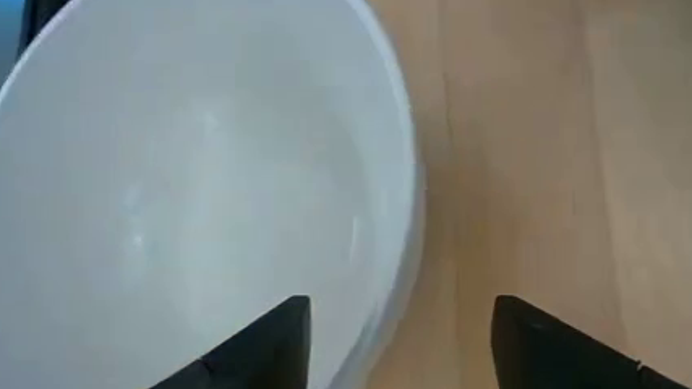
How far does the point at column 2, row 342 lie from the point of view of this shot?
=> About 15.6 centimeters
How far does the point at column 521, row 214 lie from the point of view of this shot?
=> About 16.8 centimeters
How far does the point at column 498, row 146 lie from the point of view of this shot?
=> About 17.6 centimeters
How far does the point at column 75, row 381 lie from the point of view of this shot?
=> About 16.1 centimeters
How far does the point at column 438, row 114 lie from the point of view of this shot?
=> About 18.9 centimeters
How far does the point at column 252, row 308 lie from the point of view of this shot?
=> About 18.1 centimeters
